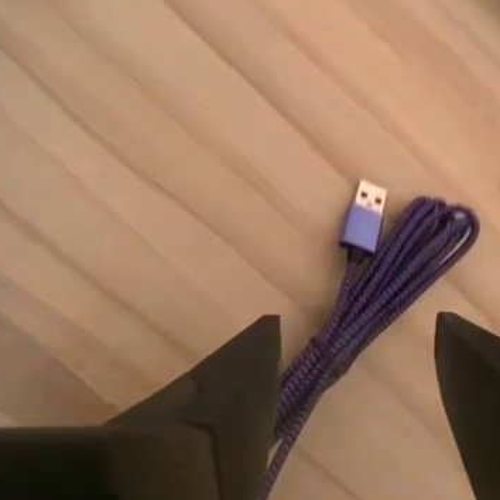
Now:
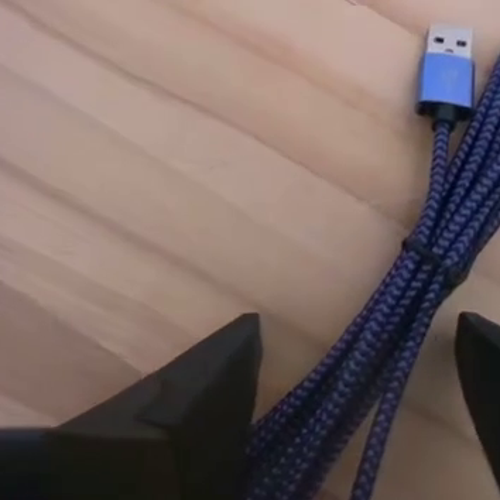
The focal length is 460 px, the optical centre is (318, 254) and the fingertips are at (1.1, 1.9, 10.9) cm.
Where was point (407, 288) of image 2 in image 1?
[308, 373]
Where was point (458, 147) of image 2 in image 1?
[360, 277]
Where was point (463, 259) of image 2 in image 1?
[348, 359]
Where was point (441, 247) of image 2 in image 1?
[335, 348]
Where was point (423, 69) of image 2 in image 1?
[348, 215]
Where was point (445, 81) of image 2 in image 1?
[361, 229]
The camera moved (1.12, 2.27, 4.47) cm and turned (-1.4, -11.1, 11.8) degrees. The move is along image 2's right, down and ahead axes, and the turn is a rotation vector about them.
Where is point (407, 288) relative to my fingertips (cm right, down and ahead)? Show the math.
Same point in image 1: (308, 373)
Lens distortion: small
Corrected for the turn = (308, 373) rotated by (1.4, 11.1, -11.8) degrees = (421, 354)
Disparity in y = 354 - 288 = 66 px
Pixels from centre = 354 - 254 = 100 px
Depth = (focal length * move down - pixels from centre * move ahead) / disparity = (460 * 2.27 - 100 * 4.47) / 66 = (1044.2 - 447) / 66 = 597.2 / 66 = 9.0 cm
Right of the camera = (x - centre x) * depth / focal length = (407 - 318) * 9.0 / 460 = 1.7 cm
Down from the camera = (y - centre y) * depth / focal length = (288 - 254) * 9.0 / 460 = 0.7 cm
From the fingertips = (right, down, depth) - fingertips = (1.7, 0.7, 9.0) - (1.1, 1.9, 10.9) = (0.6, -1.2, -1.9) cm
Between the fingers? maybe
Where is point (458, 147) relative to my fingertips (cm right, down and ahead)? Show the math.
Same point in image 1: (360, 277)
Lens distortion: small
Corrected for the turn = (360, 277) rotated by (1.4, 11.1, -11.8) degrees = (455, 248)
Disparity in y = 248 - 147 = 101 px
Pixels from centre = 248 - 254 = -6 px
Depth = (focal length * move down - pixels from centre * move ahead) / disparity = (460 * 2.27 - (-6) * 4.47) / 101 = (1044.2 - (-26.82)) / 101 = 1071.02 / 101 = 10.6 cm
Right of the camera = (x - centre x) * depth / focal length = (458 - 318) * 10.6 / 460 = 3.2 cm
Down from the camera = (y - centre y) * depth / focal length = (147 - 254) * 10.6 / 460 = -2.5 cm
From the fingertips = (right, down, depth) - fingertips = (3.2, -2.5, 10.6) - (1.1, 1.9, 10.9) = (2.1, -4.4, -0.3) cm
Between the fingers? no
